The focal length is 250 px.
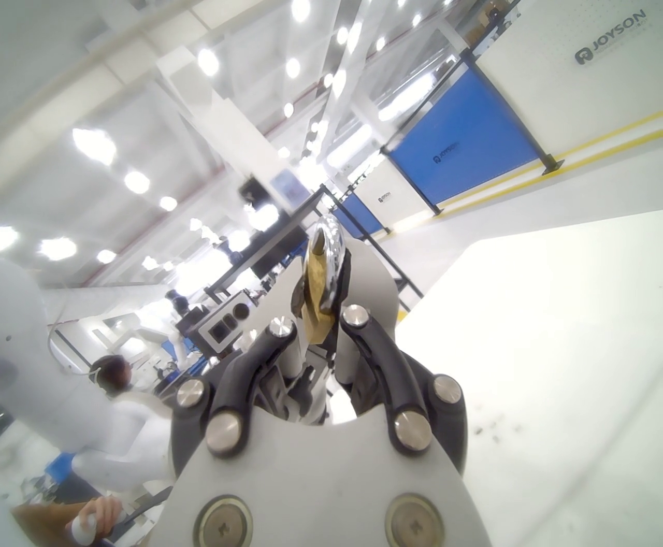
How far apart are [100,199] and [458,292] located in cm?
563.2

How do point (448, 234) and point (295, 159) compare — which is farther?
point (295, 159)

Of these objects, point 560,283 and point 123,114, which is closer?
point 560,283

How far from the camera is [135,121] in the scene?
11.627ft

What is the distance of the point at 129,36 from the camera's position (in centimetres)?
276.2

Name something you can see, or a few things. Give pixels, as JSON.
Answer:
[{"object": "lock", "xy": [318, 303]}]

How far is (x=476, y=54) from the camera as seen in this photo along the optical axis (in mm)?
1750

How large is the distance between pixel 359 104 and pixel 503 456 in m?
7.63

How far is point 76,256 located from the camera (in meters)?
4.63

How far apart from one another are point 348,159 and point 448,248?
215.56 inches

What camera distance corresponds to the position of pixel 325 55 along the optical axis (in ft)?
16.48

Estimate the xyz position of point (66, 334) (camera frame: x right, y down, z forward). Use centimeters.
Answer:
(-521.8, 147.0, 466.2)

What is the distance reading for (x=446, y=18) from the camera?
5719mm

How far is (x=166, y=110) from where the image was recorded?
3.76m

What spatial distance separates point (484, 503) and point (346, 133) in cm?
766.5

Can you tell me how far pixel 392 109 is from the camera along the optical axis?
654.2cm

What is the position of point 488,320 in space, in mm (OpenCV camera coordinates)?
(285, 103, 426)

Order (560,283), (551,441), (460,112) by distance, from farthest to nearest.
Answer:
(460,112)
(560,283)
(551,441)
